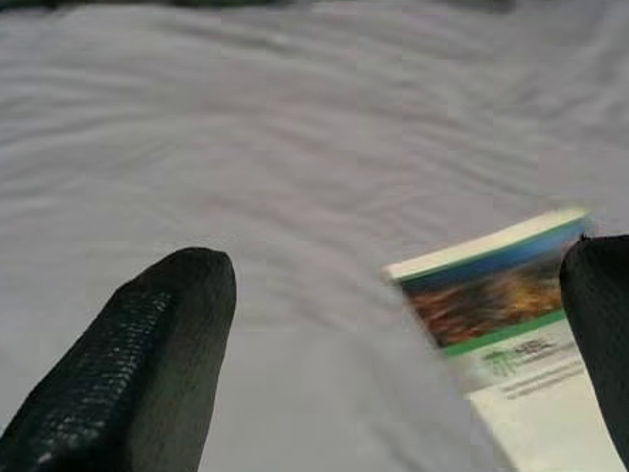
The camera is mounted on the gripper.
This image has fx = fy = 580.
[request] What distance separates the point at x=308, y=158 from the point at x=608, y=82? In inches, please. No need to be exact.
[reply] I'd say 18 in.
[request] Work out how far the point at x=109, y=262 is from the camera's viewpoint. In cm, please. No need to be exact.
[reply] Estimated at 50 cm.
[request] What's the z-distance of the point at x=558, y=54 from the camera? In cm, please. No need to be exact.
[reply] Close to 81 cm.
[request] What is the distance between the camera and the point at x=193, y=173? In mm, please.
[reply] 590 mm from the camera.
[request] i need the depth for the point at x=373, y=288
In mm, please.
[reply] 466 mm.
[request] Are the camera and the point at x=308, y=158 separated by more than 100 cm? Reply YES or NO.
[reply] NO.
